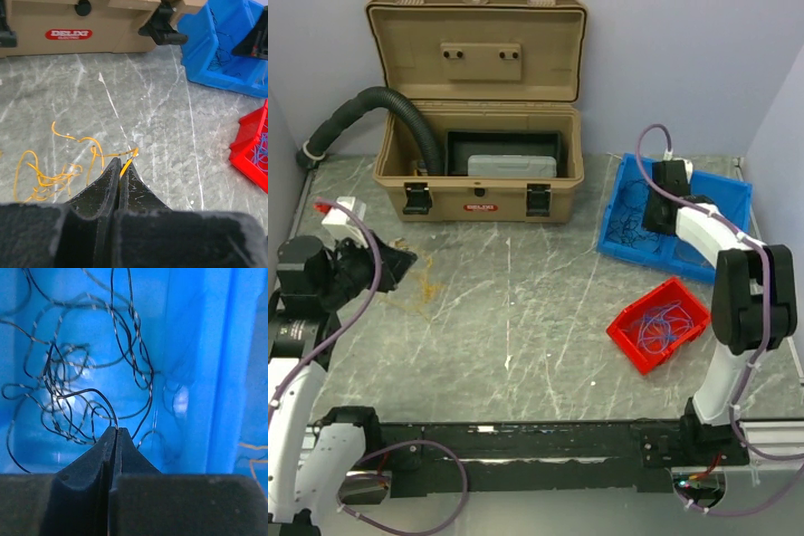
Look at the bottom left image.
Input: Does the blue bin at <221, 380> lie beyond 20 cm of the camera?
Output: no
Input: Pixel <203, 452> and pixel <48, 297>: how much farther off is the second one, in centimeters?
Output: 9.0
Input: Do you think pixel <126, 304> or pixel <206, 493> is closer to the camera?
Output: pixel <206, 493>
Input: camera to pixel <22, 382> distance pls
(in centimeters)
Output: 20.8
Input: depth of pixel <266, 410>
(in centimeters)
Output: 21.4
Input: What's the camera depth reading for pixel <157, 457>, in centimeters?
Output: 21.3
